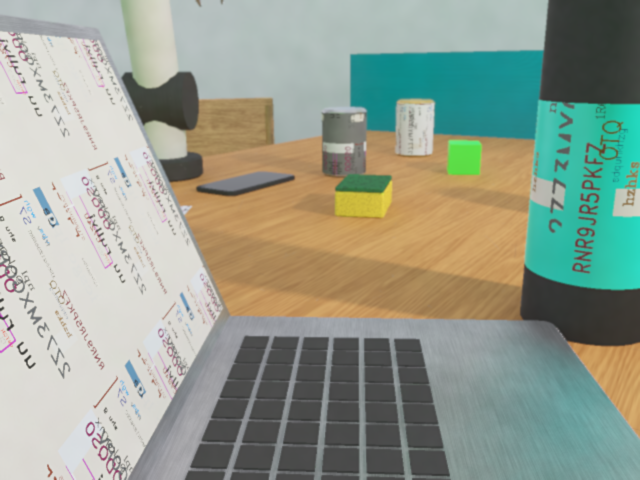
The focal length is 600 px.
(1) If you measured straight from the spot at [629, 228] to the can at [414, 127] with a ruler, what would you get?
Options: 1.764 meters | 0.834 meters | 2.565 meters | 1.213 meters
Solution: 0.834 meters
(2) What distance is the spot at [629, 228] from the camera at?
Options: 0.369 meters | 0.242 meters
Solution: 0.369 meters
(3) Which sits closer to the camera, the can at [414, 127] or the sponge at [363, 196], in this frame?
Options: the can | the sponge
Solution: the sponge
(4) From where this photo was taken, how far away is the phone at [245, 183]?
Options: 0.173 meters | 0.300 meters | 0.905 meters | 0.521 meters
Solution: 0.905 meters
